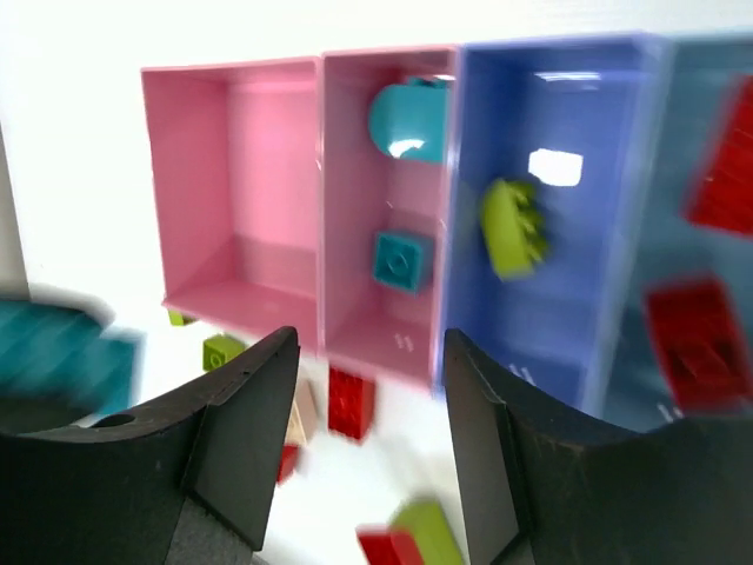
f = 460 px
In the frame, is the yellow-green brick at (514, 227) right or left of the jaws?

right

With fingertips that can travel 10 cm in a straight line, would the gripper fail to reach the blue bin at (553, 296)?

Yes.

